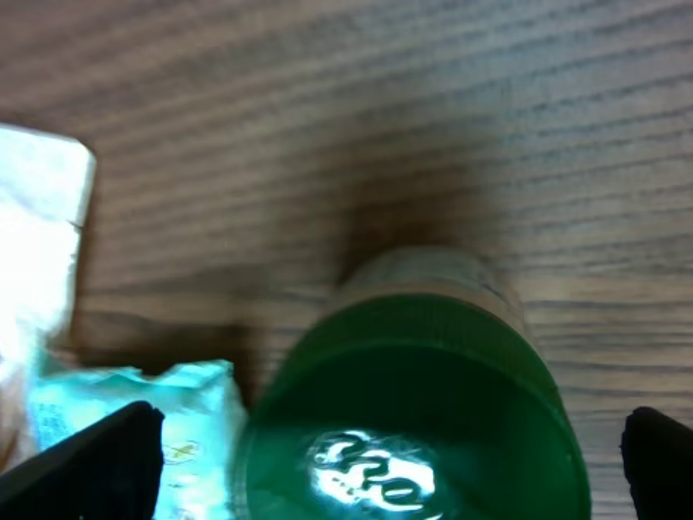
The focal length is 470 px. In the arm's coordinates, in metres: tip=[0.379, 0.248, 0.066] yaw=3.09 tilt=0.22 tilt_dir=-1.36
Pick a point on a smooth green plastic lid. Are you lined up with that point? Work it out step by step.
Smooth green plastic lid: at (410, 425)
Where the gripper would land: (403, 429)
Offset right in the image ~ 0.002 m
Offset up in the image ~ 0.012 m
Image right, in the arm's axes = (cos(yaw), sin(yaw)) = (cos(3.09), sin(3.09)) = (-0.999, 0.052)
Image up, in the arm's axes = (-sin(yaw), cos(yaw)) = (-0.052, -0.999)
Move = offset right * image right + offset up * image up = 0.002 * (-0.999, 0.052) + 0.012 * (-0.052, -0.999) = (-0.003, -0.012) m
Target = tip + move = (0.379, 0.248) + (-0.003, -0.012) = (0.376, 0.236) m
Distance to move = sqrt((-0.003)**2 + (-0.012)**2) = 0.012 m
Lined up (within 0.02 m)? 0.012 < 0.02, so yes
